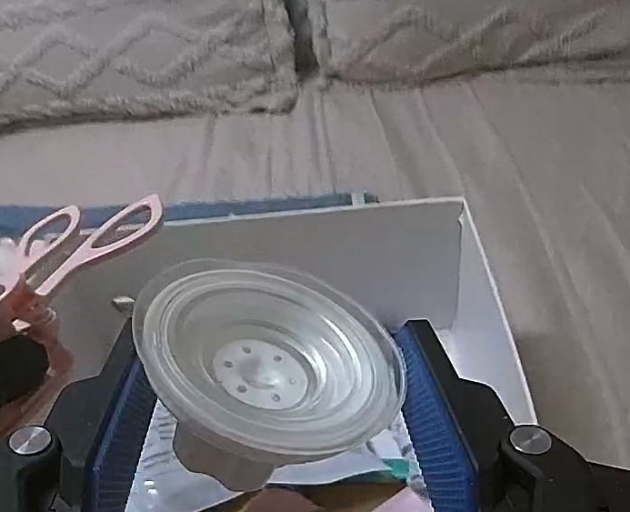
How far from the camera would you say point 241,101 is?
693mm

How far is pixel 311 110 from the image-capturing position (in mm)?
667

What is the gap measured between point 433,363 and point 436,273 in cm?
24.9

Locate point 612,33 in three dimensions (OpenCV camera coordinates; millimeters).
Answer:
(396, -278, 621)

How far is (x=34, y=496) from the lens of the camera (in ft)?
0.224

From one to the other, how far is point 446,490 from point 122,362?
0.198 ft

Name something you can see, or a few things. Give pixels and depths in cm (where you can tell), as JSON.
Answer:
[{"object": "clear round suction cup", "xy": [272, 362]}, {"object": "white box", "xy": [365, 235], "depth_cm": 32.9}]

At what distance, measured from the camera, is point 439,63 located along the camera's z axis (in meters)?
0.658

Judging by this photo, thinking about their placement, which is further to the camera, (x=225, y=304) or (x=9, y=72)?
(x=9, y=72)

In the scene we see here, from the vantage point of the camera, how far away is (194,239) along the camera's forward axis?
333mm

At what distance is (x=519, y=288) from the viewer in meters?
0.419

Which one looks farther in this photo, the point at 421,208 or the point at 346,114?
the point at 346,114

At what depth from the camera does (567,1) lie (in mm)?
610

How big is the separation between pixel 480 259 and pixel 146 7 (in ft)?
1.807

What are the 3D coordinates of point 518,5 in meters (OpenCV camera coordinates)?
(0.258, -0.302, 0.615)

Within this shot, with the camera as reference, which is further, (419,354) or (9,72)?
(9,72)

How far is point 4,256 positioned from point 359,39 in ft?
1.536

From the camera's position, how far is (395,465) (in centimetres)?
29.8
